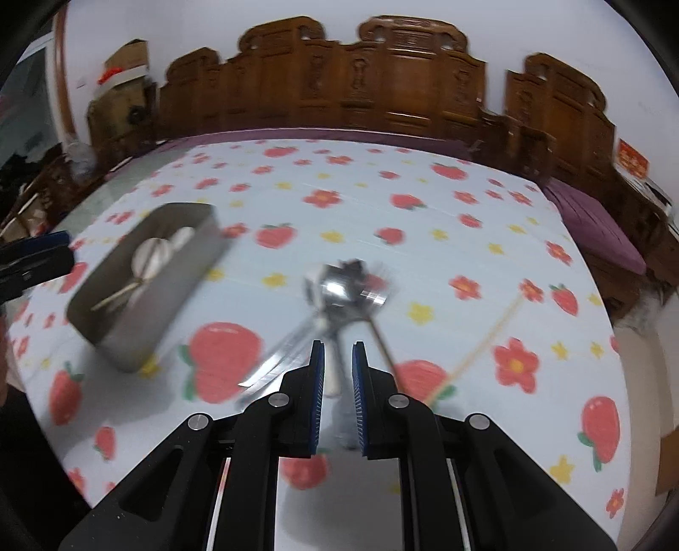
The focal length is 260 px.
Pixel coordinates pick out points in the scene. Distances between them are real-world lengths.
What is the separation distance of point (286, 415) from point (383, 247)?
0.25m

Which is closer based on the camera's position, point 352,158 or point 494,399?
point 494,399

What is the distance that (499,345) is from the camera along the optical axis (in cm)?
20.5

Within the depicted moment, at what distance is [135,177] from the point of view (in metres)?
0.57

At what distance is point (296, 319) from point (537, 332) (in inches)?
9.70

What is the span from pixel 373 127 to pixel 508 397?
122.9cm

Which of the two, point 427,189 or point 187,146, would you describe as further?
point 187,146

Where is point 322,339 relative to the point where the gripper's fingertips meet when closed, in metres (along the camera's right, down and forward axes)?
(-0.014, 0.009, 0.087)

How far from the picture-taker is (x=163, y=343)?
0.21 meters

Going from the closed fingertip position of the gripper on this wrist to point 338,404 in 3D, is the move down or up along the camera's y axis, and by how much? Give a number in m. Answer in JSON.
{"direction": "down", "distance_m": 0.050}

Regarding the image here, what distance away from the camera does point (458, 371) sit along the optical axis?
0.19m

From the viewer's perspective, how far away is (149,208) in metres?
0.41

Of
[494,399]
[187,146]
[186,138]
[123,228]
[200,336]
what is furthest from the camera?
[186,138]

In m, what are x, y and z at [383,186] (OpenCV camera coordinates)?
(0.076, -0.165, 0.408)

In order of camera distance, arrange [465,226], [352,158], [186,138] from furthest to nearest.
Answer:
[186,138], [352,158], [465,226]

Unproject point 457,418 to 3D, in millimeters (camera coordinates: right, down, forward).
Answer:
(90, 101, 165)

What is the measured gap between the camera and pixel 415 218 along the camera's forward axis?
340 mm

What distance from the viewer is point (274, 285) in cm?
26.0

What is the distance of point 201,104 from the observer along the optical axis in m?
1.21

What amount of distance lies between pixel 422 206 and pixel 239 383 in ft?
1.09

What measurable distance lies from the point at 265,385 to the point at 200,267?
154 mm

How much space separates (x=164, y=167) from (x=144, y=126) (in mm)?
1352

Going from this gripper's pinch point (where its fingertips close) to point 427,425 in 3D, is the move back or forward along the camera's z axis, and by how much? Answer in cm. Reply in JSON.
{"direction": "back", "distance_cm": 6.5}

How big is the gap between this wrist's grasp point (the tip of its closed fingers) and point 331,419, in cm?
7.3

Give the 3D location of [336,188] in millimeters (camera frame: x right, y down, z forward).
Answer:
(-3, -156, 400)

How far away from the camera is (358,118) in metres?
1.06

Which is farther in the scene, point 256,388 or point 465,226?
point 465,226
